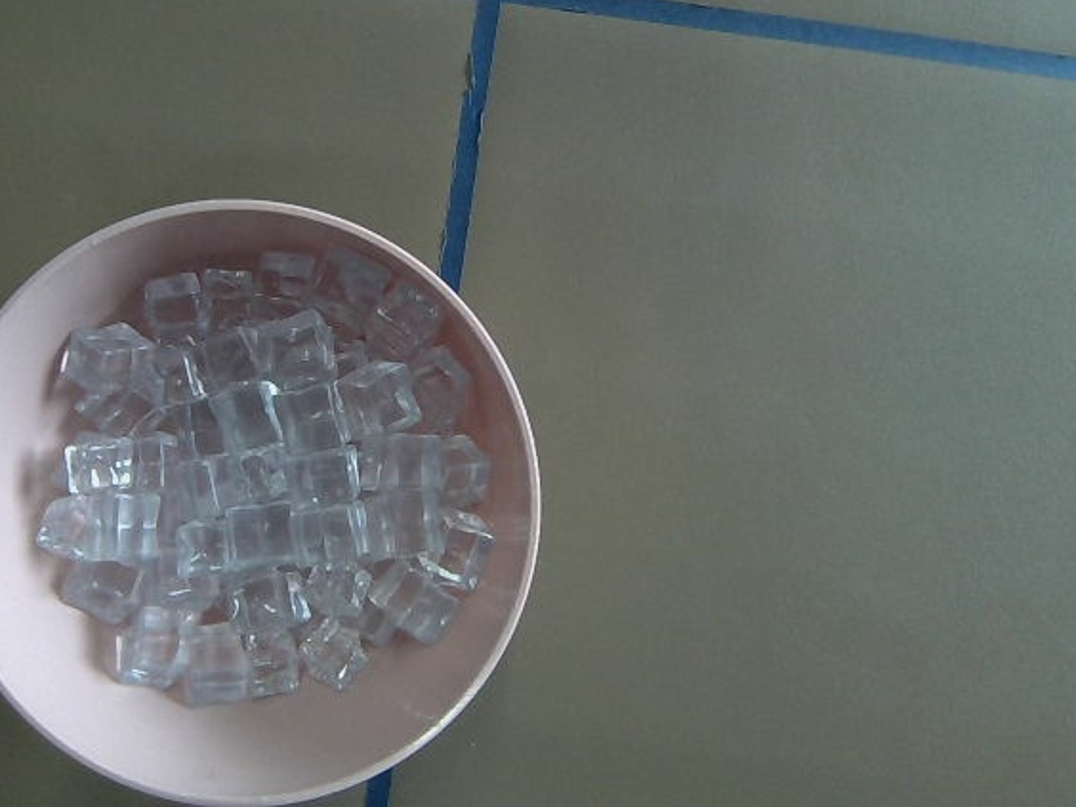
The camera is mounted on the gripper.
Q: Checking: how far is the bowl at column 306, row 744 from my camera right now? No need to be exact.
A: 33 cm
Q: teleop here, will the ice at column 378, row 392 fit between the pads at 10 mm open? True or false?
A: false
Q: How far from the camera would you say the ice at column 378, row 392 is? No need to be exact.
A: 33 cm
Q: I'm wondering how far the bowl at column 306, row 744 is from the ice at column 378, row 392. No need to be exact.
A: 13 cm
